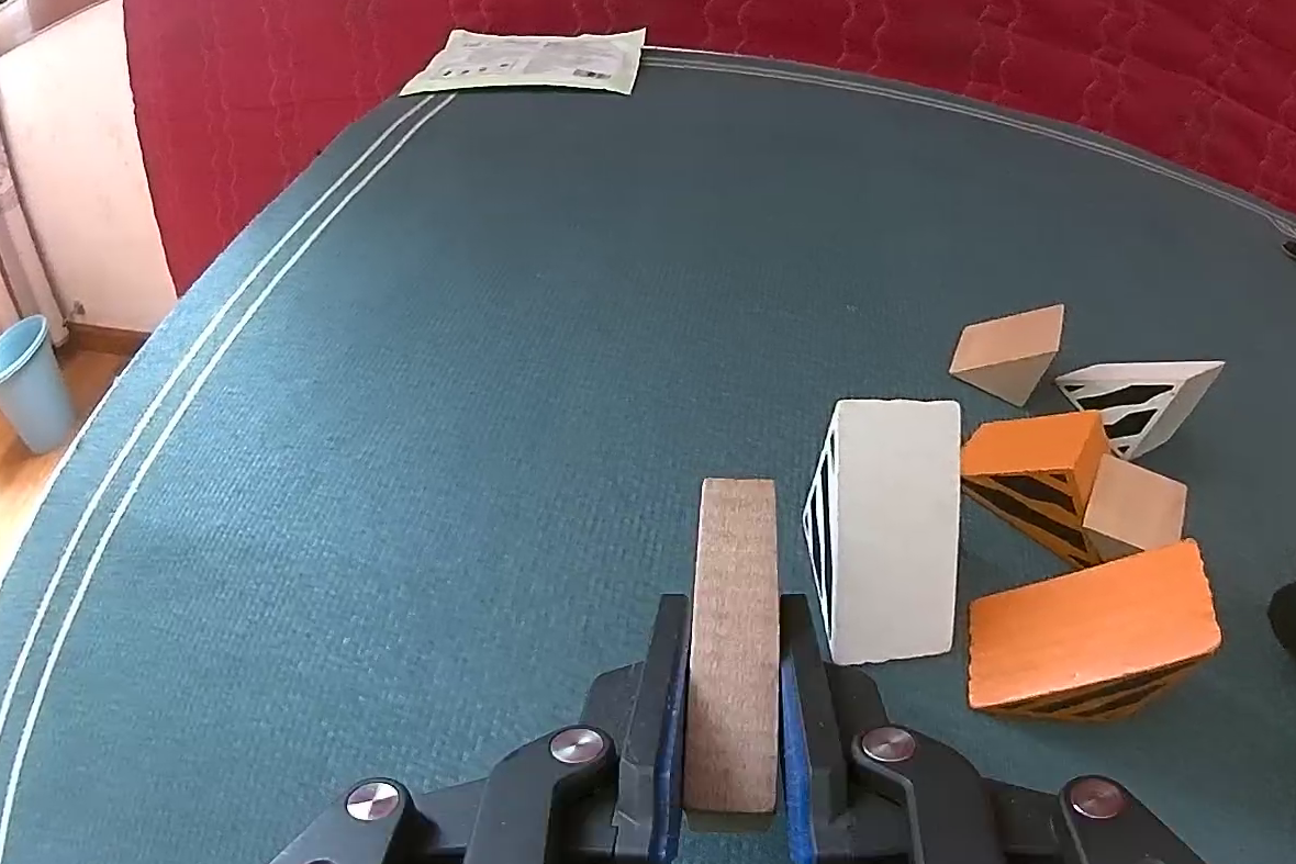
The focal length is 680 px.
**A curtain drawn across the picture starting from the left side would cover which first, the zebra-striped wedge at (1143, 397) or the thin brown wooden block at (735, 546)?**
the thin brown wooden block

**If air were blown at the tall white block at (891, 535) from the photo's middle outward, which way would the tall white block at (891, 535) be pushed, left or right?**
right

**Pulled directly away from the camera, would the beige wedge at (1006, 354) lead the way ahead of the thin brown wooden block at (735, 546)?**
yes

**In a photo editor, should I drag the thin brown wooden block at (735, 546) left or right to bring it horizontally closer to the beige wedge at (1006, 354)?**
right

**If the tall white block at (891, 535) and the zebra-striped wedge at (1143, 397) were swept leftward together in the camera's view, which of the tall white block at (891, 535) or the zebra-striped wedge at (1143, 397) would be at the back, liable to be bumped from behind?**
the zebra-striped wedge

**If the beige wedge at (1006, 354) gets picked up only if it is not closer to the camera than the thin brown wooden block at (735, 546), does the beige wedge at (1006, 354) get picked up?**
yes

